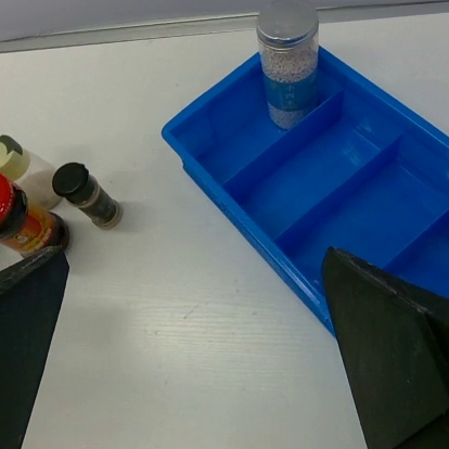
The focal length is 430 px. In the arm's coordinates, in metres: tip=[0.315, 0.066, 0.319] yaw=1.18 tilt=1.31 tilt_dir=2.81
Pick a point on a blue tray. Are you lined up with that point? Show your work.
Blue tray: pixel (369, 196)
Going straight down, the gripper lands at: (267, 348)
Error right in the picture ~ 0.122 m
Error up in the picture ~ 0.153 m
Picture right, in the arm's axes = (cos(yaw), sin(yaw)) = (cos(1.18), sin(1.18)) = (0.381, 0.925)
Picture up, in the arm's axes = (-sin(yaw), cos(yaw)) = (-0.925, 0.381)
Move = error right * picture right + error up * picture up = 0.122 * (0.381, 0.925) + 0.153 * (-0.925, 0.381) = (-0.095, 0.171) m
Target = tip + move = (0.315, 0.066) + (-0.095, 0.171) = (0.220, 0.237) m
Length of the move = sqrt((-0.095)**2 + 0.171**2) = 0.196 m
Lined up (within 0.02 m)? 0.196 >= 0.02, so no
